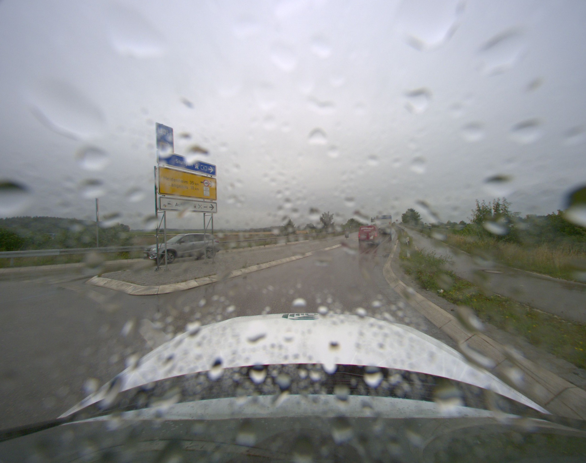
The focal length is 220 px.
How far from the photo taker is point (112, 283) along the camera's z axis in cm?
661

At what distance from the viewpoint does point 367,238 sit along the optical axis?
2150cm

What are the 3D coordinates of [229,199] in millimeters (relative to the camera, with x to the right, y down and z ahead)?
(-2974, -1337, 9696)

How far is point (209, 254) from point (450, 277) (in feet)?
41.1

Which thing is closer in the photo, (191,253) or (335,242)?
(191,253)

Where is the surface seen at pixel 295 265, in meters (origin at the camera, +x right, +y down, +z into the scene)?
(-0.06, 1.64, 10.30)

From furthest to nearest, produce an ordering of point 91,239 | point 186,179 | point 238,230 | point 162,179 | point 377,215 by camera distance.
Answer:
point 377,215
point 91,239
point 238,230
point 186,179
point 162,179

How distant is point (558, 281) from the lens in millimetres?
6093

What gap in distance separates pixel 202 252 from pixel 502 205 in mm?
22194

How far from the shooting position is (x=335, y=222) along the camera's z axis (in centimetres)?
4968

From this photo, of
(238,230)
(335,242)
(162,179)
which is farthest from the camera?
(335,242)

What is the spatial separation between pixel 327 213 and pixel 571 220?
1549 inches

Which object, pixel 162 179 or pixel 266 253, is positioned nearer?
pixel 162 179

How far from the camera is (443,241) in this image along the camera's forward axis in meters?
21.2

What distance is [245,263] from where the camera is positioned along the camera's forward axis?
889 centimetres

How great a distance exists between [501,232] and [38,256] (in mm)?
29327

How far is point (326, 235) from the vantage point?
37285mm

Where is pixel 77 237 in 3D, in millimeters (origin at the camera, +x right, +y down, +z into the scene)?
(-15272, 471, 15255)

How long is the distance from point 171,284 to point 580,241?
19.0 metres

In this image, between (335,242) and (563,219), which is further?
(335,242)

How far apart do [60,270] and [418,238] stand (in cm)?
3081

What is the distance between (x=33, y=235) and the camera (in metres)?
16.3

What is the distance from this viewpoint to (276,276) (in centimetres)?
761
